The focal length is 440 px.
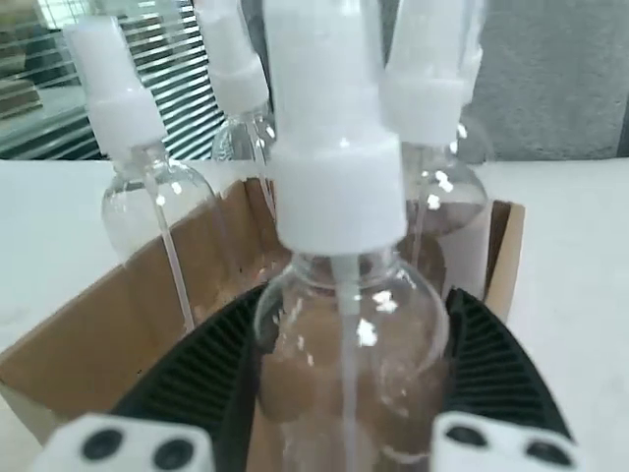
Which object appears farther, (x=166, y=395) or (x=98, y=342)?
(x=98, y=342)

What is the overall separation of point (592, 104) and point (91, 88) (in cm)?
34.3

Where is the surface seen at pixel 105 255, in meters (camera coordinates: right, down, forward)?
(-0.165, 0.014, 0.336)

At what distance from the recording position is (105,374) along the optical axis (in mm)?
187

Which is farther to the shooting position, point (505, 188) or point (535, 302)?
point (505, 188)

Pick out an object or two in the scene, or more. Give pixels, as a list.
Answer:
- clear bottle (339, 325)

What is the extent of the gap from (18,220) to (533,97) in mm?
458

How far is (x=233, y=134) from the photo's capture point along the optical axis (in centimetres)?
19.8

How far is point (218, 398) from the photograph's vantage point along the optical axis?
86 mm

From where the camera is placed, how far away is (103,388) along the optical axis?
187 millimetres

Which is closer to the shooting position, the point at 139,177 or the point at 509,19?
the point at 139,177

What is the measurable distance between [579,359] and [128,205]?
20.2 centimetres

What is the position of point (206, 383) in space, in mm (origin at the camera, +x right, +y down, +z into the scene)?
(-23, 29, 88)

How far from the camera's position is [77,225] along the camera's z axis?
1.278 ft

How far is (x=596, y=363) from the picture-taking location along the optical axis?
19.9cm

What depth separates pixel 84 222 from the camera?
15.45 inches

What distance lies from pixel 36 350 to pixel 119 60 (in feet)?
0.35

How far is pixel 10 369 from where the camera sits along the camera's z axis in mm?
153
